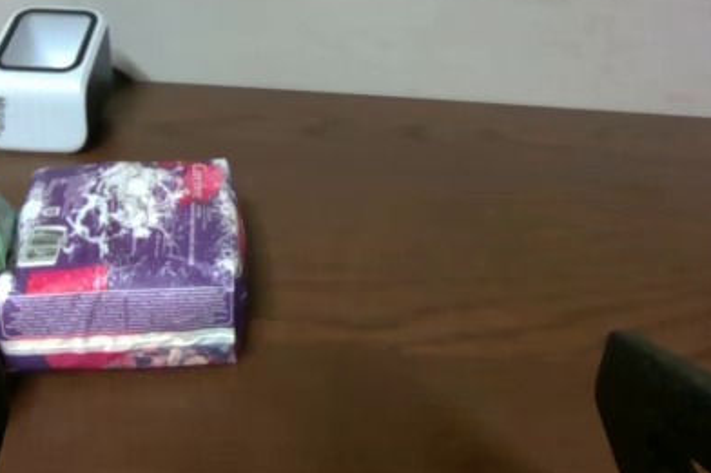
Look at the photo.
The purple snack pack should sit in the middle of the final image. Trimming is not allowed, only adding canvas: which side, right or left?
Answer: left
If the camera may only move in a straight line, which of the purple snack pack or the white barcode scanner is the shorter trip to bump?
Answer: the purple snack pack
Assuming identical actual sizes, which would cover more pixels: the white barcode scanner or the purple snack pack?
Answer: the purple snack pack
If y coordinates were measured upward from the bottom edge of the photo, which of the purple snack pack or the white barcode scanner would have the larger y?
Answer: the white barcode scanner
